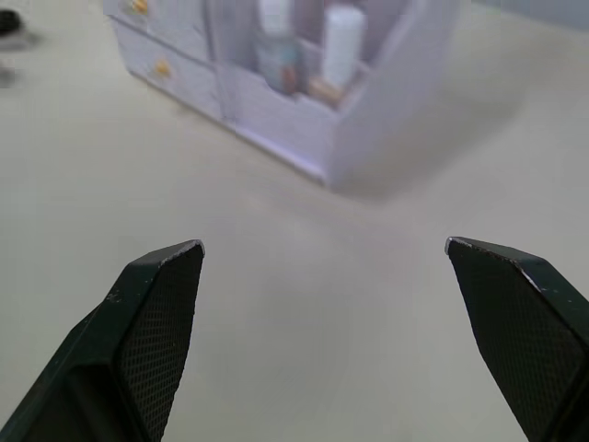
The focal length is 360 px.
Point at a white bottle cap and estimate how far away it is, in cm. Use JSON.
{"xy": [344, 18], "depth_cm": 22.1}
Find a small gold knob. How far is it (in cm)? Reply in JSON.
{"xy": [162, 68], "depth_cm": 34.0}
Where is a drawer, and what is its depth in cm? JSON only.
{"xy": [177, 23], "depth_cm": 27.9}
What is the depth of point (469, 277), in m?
0.091
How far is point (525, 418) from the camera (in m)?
0.069
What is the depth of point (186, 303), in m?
0.086
